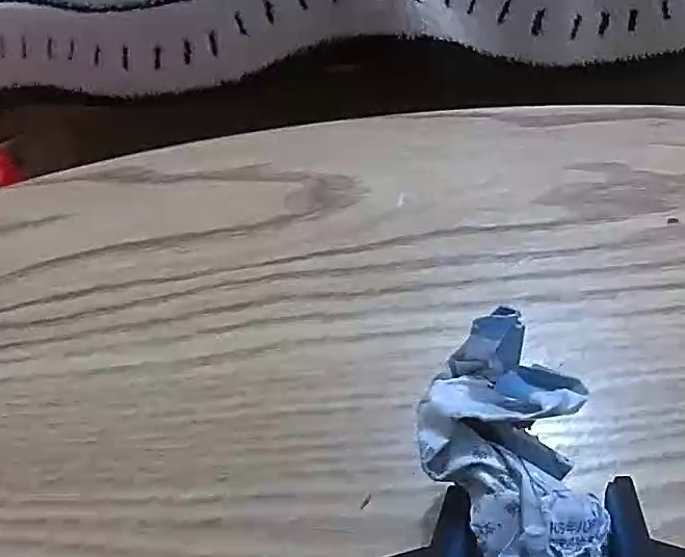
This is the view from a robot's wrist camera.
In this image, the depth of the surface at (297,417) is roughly 158 mm.
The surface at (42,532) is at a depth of 148 mm.
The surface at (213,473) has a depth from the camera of 151 mm.
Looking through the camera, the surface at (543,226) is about 189 mm away.
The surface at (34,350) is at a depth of 192 mm.
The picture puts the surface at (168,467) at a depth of 154 mm.
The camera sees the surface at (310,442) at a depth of 152 mm.
